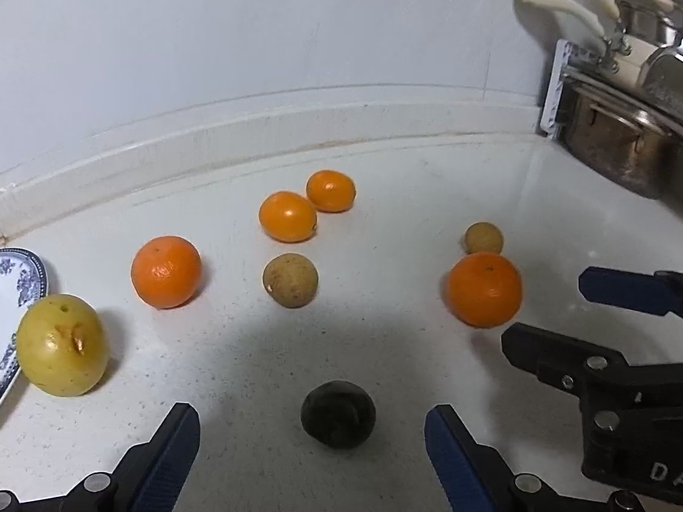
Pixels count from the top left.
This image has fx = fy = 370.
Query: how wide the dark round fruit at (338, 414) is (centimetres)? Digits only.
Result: 2.8
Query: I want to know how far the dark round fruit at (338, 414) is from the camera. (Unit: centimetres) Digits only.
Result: 13.0
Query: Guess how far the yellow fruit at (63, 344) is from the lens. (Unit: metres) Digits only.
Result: 0.131
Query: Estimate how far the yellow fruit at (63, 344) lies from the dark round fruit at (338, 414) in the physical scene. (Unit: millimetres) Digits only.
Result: 116
